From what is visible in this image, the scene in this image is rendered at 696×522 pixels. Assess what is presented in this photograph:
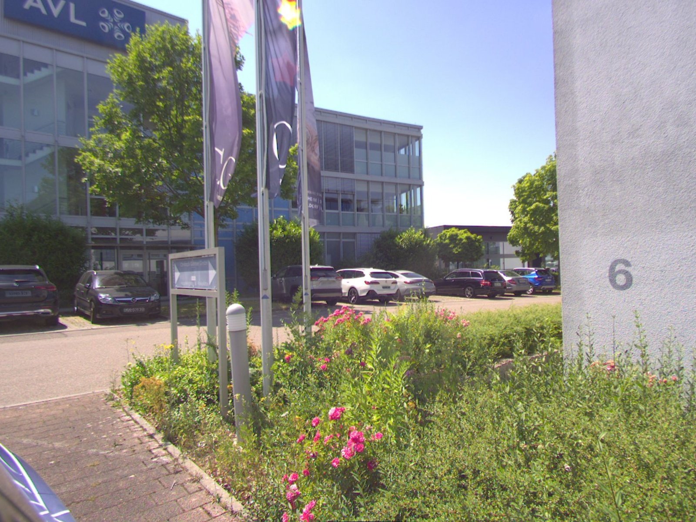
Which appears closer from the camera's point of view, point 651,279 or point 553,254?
point 651,279

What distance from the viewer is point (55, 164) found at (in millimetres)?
21786

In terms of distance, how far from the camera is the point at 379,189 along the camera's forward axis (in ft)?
107

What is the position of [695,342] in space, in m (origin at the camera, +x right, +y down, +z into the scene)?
(3.99, 0.91, 4.79)

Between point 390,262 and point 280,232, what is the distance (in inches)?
316

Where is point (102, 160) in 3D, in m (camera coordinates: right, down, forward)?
(-8.12, -3.24, 14.85)

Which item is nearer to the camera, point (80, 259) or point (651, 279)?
point (651, 279)

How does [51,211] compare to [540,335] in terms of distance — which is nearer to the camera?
[540,335]

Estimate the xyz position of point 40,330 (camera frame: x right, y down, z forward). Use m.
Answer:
(-7.98, 1.75, 11.70)

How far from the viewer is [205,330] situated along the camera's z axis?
37.9ft

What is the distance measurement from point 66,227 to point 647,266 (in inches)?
897

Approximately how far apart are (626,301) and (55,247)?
60.5 feet

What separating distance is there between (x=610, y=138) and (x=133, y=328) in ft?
38.4

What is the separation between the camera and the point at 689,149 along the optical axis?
4.79m

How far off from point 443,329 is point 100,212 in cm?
2434

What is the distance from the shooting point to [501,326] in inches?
342

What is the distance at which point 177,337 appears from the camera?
1037 centimetres

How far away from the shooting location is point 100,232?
75.5 ft

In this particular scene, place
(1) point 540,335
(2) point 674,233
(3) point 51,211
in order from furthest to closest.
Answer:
(3) point 51,211
(1) point 540,335
(2) point 674,233

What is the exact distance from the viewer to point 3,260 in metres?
15.9

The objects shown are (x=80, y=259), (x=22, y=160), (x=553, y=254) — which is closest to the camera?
(x=80, y=259)

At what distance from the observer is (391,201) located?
37.1 metres

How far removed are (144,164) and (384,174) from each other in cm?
1841
